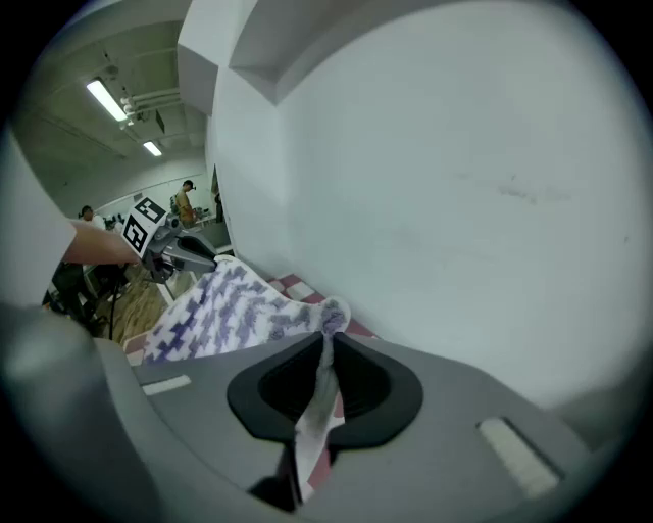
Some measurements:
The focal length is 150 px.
Taking depth into account, the spot at 411,163 and the spot at 232,146 are 48 cm apart.
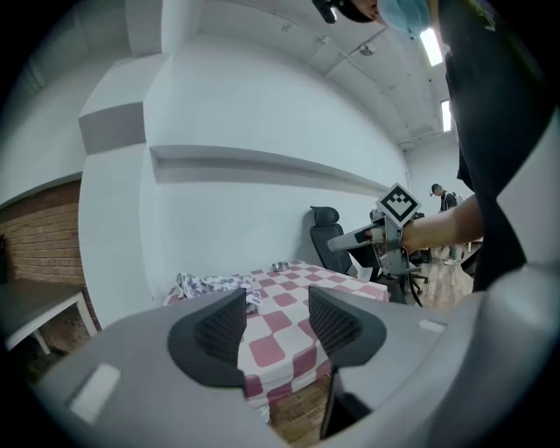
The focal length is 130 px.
Taking depth into account, the table at 297,293 and the spot at 220,302 are 47 cm apart.
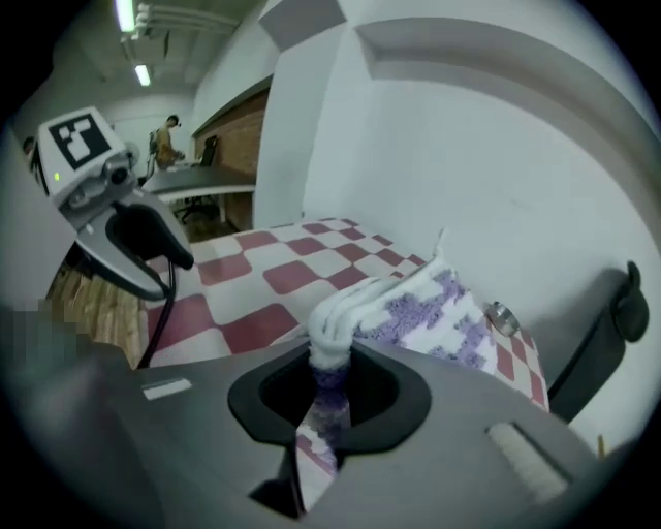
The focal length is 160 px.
Taking depth into account, the spot at 301,214 and the spot at 263,327 are 45 cm apart.
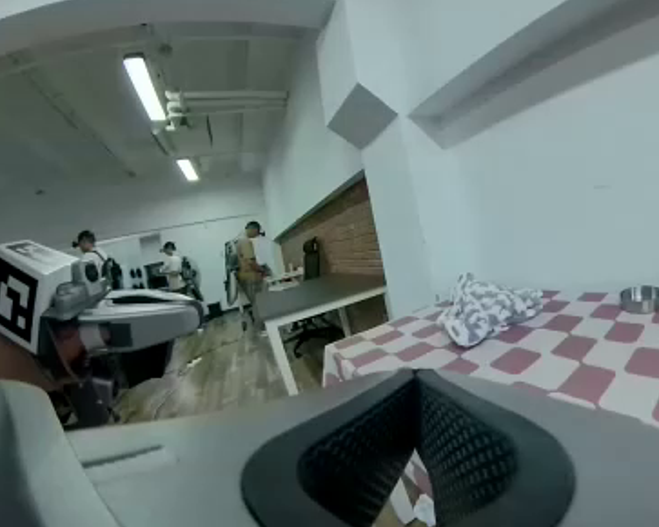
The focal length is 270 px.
Taking depth into account, the towel at 487,308 and the spot at 333,186 are 169 cm apart.
